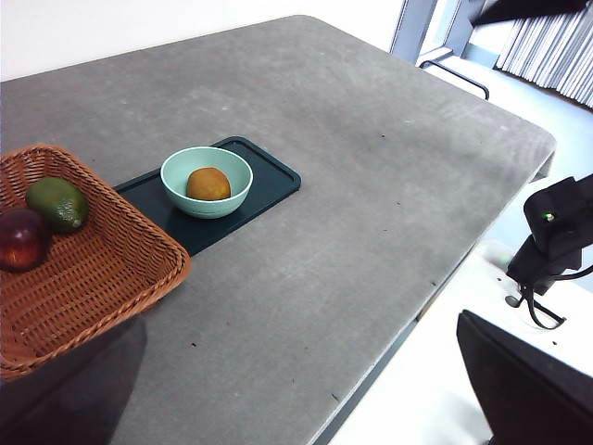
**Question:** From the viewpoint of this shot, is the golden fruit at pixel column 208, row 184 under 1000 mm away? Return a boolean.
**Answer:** True

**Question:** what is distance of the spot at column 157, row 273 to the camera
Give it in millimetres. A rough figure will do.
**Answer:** 477 mm.

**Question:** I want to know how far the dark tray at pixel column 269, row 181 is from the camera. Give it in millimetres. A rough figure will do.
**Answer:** 668 mm.

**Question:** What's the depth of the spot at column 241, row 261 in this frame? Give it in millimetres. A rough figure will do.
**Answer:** 545 mm.

